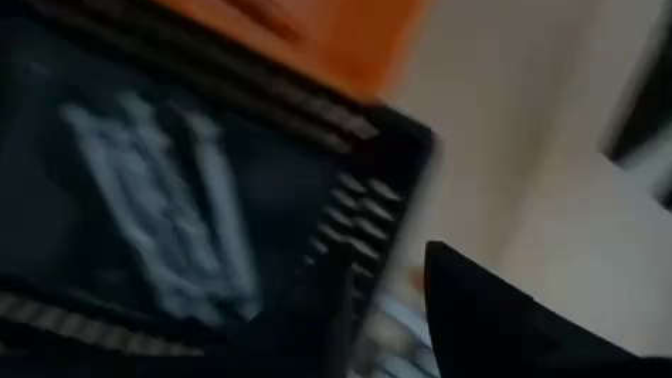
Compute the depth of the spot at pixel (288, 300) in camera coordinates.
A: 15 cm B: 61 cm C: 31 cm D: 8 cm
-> D
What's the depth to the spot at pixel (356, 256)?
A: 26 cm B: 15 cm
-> B
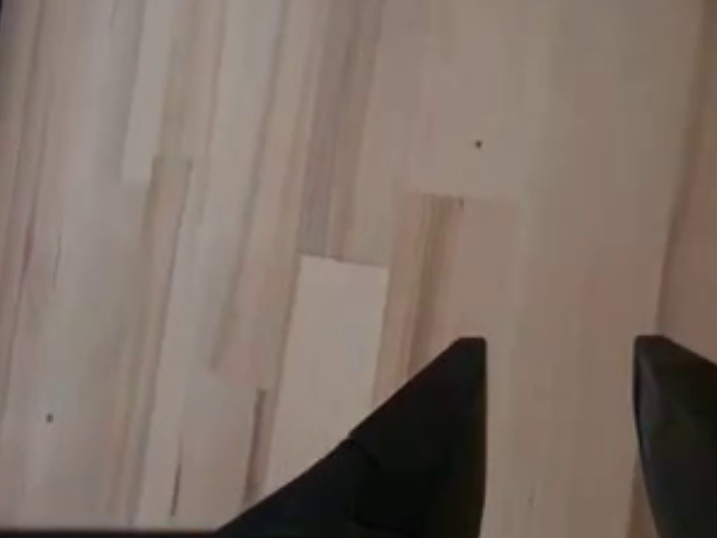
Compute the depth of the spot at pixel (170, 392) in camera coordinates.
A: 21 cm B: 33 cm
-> B
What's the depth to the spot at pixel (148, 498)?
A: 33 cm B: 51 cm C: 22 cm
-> A
